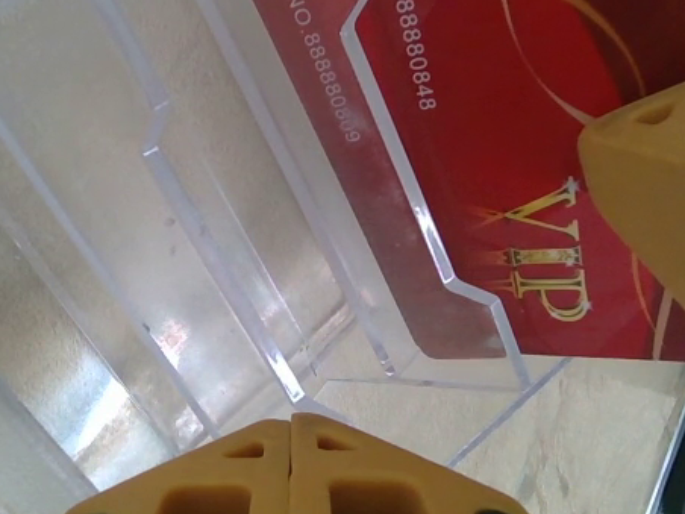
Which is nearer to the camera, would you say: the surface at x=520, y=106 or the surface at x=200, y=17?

the surface at x=520, y=106

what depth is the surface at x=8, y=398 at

0.108 meters

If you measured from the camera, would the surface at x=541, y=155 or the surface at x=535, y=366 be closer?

the surface at x=541, y=155

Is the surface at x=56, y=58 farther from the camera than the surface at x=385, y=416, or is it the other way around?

the surface at x=385, y=416

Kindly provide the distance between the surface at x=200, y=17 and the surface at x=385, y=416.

0.120 meters

